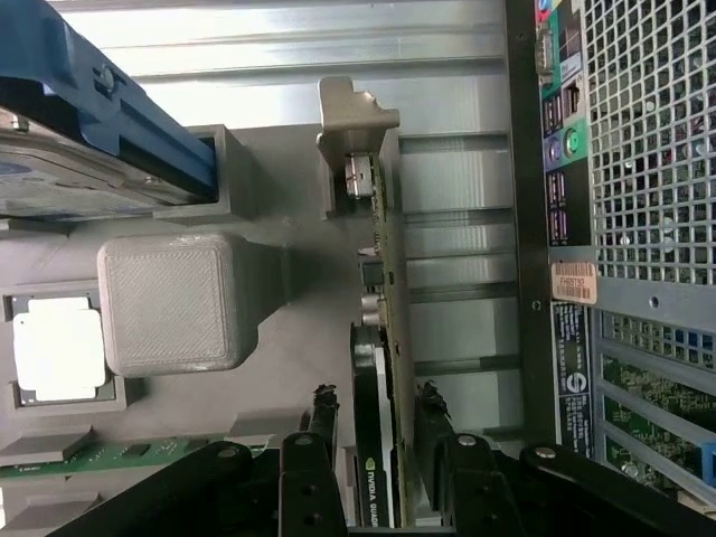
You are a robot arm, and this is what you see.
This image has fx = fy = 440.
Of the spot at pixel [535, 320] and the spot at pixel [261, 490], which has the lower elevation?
spot at pixel [535, 320]

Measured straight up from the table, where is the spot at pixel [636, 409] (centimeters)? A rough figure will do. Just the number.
2

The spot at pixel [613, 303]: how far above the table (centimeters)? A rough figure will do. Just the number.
7

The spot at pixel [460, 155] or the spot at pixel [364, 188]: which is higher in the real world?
spot at pixel [364, 188]

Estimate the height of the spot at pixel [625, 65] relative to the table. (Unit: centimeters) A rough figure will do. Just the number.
8

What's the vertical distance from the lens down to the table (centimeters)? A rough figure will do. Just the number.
23

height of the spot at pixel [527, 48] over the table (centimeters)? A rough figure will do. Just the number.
2

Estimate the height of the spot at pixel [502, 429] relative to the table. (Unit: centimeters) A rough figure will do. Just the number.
0

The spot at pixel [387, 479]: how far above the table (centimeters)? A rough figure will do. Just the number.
8

